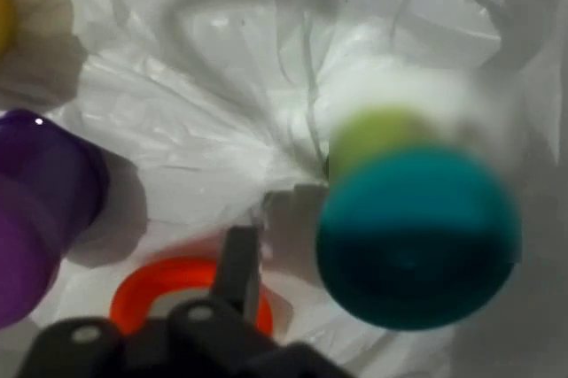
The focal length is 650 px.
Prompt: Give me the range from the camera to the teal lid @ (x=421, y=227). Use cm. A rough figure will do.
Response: approximately 16 cm

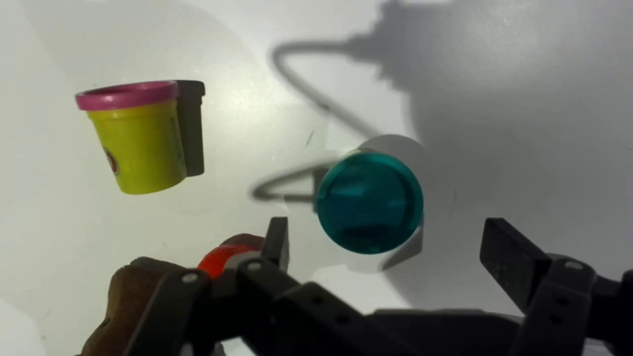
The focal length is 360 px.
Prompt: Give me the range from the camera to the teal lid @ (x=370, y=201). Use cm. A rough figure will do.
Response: approximately 18 cm

